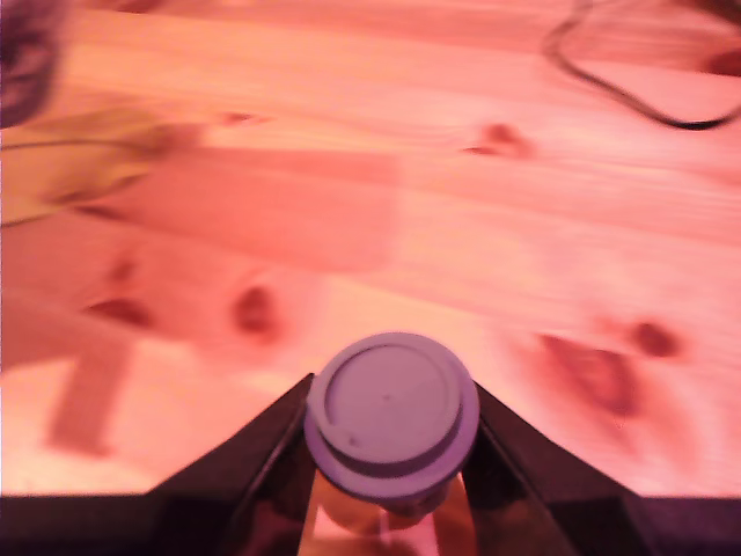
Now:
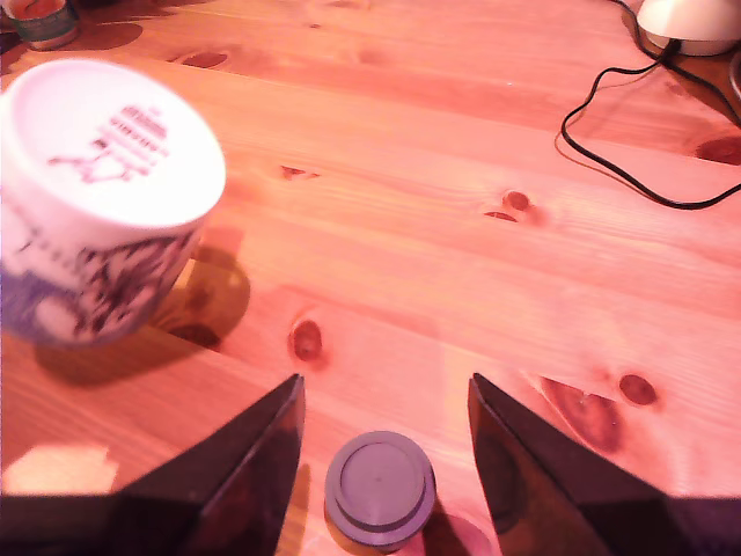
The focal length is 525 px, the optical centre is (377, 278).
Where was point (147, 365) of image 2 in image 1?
[61, 350]
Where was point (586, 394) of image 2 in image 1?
[592, 349]
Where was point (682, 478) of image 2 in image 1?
[714, 444]
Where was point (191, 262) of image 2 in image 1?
[117, 226]
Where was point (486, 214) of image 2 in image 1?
[466, 151]
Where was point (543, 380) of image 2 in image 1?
[540, 337]
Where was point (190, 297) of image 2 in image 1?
[115, 267]
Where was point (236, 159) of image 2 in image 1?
[171, 108]
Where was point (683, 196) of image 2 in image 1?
[693, 114]
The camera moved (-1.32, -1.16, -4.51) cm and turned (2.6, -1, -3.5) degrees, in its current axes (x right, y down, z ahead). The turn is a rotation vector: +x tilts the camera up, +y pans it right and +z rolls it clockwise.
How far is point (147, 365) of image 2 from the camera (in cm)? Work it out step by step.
Match in image 1: (61, 350)
Lens distortion: small
Corrected for the turn = (61, 350) rotated by (-2.6, 1, 3.5) degrees = (67, 354)
Parallax in x = 67 - 147 = -80 px
Pixels from centre = 67 - 377 = -310 px
Depth = (focal length * move right - pixels from centre * move ahead) / parallax = (525 * (-1.32) - (-310) * (-4.51)) / (-80) = (-693 - 1398.1) / (-80) = -2091.1 / (-80) = 26.1 cm
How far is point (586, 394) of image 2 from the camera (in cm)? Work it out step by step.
Match in image 1: (592, 349)
Lens distortion: small
Corrected for the turn = (592, 349) rotated by (-2.6, 1, 3.5) degrees = (599, 388)
Parallax in x = 599 - 586 = 13 px
Pixels from centre = 599 - 377 = 222 px
Depth = (focal length * move right - pixels from centre * move ahead) / parallax = (525 * (-1.32) - 222 * (-4.51)) / 13 = (-693 - (-1001.22)) / 13 = 308.22 / 13 = 23.7 cm
